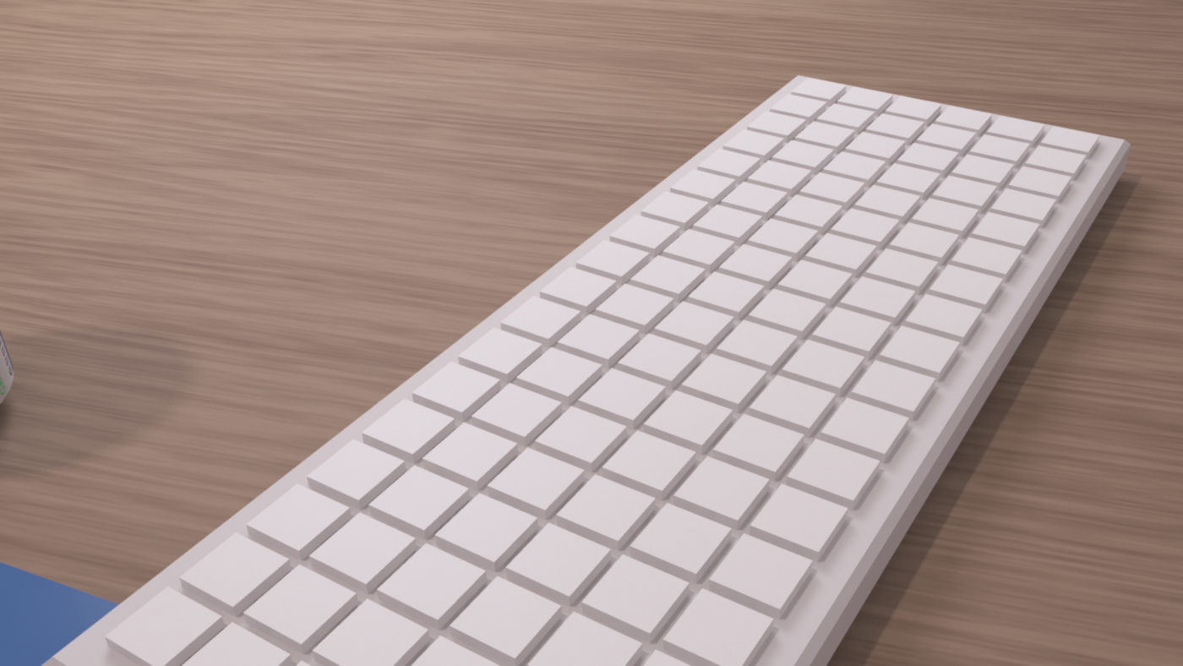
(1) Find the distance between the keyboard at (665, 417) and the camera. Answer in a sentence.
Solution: The depth of the keyboard at (665, 417) is 29.3 centimeters.
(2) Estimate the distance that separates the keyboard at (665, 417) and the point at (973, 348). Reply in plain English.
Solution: Straight-line distance, the keyboard at (665, 417) to the point at (973, 348): 8.9 centimeters.
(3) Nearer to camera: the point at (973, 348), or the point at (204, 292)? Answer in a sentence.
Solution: Comparing the point at (973, 348) and the point at (204, 292), the smaller distance from the camera belongs to the point at (973, 348).
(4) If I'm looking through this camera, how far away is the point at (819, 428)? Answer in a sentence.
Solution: The z-distance from the camera to the point at (819, 428) is 29.3 centimeters.
